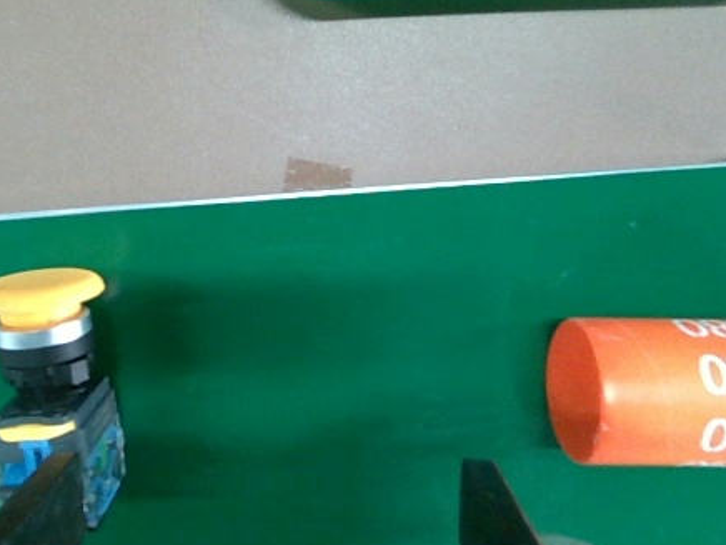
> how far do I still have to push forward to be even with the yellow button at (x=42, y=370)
Approx. 2.8 centimeters.
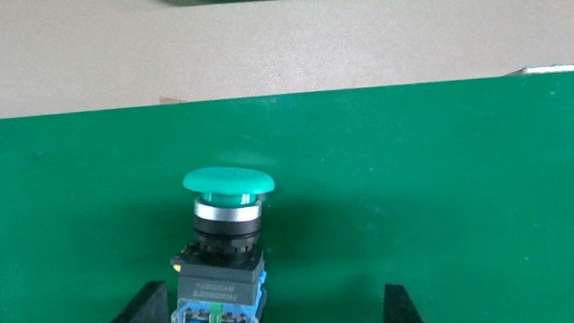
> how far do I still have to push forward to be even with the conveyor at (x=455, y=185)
Approx. 1.8 centimeters.
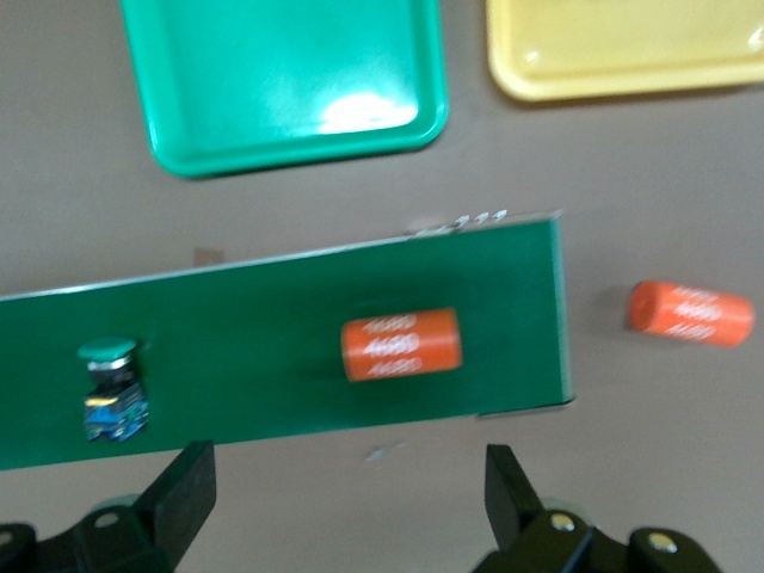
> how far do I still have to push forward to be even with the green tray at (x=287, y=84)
Approx. 26.1 centimeters.
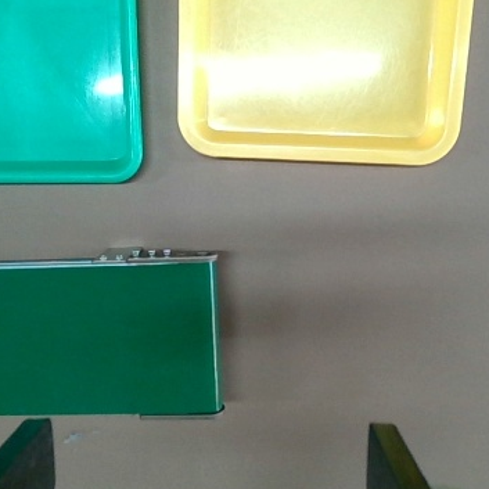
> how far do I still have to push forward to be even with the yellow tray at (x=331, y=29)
Approx. 37.4 centimeters.
